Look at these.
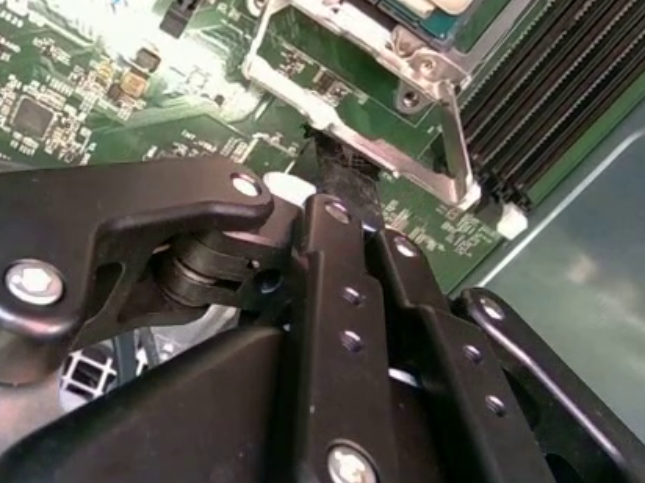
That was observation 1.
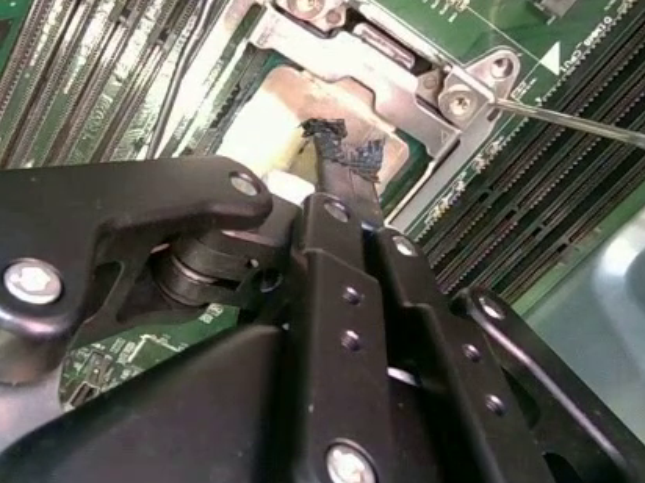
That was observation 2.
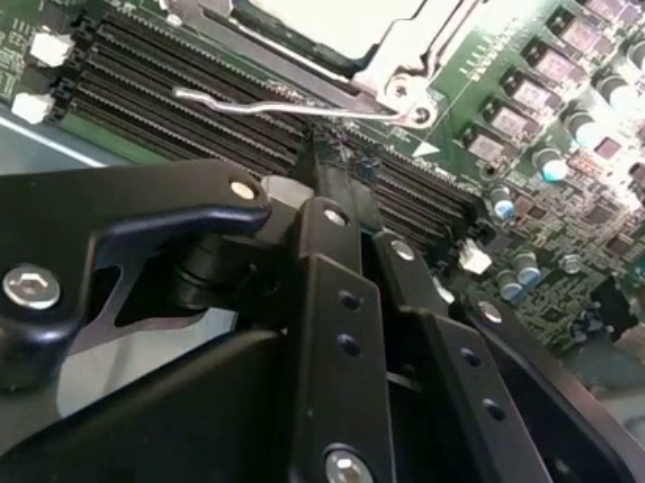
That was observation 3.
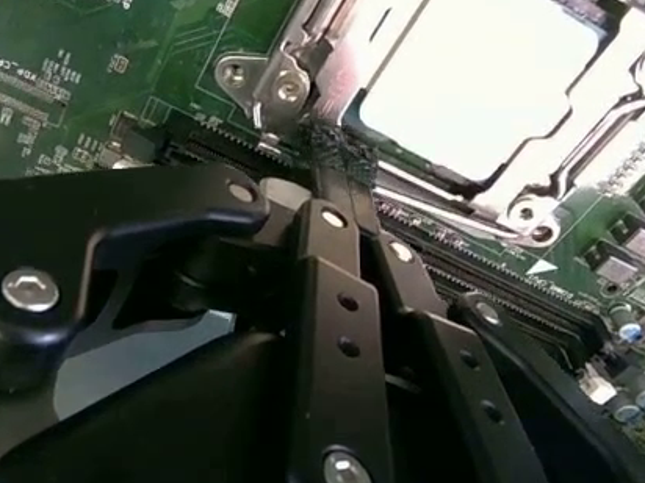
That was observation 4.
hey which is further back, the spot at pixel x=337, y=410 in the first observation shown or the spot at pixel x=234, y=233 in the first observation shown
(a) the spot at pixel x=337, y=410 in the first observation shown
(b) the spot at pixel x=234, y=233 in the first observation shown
b
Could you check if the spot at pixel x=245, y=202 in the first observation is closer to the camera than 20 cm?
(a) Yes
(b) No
a
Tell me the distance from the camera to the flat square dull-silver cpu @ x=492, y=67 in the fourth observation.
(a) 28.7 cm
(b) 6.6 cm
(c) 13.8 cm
c
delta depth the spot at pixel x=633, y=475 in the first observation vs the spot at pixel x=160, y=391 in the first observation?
2.6 cm
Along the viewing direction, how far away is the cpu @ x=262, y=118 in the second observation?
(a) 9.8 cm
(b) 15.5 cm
b
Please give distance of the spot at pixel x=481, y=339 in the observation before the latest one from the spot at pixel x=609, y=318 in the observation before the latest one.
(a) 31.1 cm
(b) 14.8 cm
b
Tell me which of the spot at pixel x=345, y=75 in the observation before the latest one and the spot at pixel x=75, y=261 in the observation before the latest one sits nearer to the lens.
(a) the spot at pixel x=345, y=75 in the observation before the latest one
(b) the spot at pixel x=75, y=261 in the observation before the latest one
b
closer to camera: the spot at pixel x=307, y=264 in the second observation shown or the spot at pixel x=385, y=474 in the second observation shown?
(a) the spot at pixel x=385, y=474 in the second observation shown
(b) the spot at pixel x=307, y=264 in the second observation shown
a
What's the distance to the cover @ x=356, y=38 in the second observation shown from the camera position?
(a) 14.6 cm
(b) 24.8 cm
a
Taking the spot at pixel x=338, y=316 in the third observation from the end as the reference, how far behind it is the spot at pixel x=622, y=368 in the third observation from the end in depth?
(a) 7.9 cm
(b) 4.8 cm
a
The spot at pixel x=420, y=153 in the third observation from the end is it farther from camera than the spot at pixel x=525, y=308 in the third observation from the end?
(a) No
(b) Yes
a
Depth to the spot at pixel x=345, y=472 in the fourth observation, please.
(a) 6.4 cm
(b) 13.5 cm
a
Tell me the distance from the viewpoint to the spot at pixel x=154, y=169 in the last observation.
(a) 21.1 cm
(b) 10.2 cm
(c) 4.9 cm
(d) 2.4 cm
b
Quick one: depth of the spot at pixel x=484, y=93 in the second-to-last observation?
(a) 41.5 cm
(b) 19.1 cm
b
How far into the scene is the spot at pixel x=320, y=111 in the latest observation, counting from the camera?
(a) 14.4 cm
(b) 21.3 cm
a
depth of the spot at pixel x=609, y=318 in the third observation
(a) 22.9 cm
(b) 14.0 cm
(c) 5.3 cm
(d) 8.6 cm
a
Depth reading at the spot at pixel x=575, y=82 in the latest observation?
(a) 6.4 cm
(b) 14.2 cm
b
